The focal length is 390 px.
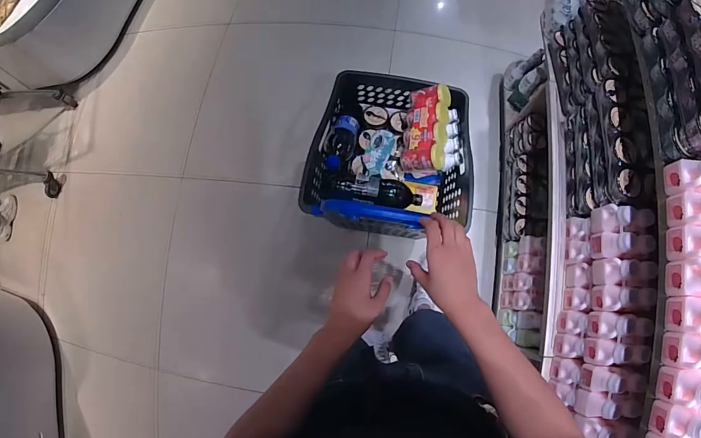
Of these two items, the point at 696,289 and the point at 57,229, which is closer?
the point at 696,289

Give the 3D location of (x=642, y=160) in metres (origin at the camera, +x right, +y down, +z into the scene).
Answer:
(0.657, -0.151, 0.690)

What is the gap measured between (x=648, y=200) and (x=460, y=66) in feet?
3.561

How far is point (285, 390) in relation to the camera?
41.9 cm

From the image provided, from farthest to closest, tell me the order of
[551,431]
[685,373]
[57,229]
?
[57,229], [685,373], [551,431]

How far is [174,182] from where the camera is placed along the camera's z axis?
151.6cm

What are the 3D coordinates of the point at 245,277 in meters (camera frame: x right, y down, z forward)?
(-0.404, 0.217, 1.432)

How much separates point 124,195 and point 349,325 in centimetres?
144.2

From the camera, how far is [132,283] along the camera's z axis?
1427 mm

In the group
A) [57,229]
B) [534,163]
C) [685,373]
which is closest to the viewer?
[685,373]

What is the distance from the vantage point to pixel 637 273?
0.648 meters

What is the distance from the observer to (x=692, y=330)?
1.349 ft

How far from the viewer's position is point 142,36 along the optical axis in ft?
5.373

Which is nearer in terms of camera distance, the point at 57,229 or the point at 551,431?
the point at 551,431

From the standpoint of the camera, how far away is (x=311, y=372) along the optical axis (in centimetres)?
43.5

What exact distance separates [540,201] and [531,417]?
3.407 feet

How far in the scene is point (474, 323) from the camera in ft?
1.466

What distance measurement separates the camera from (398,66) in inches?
61.87

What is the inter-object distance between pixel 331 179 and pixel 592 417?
827 mm

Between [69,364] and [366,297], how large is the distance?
5.448ft

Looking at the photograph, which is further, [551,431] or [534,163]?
[534,163]

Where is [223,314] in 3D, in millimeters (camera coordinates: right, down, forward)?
(-494, 357, 1400)

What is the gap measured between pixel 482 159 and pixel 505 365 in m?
1.236
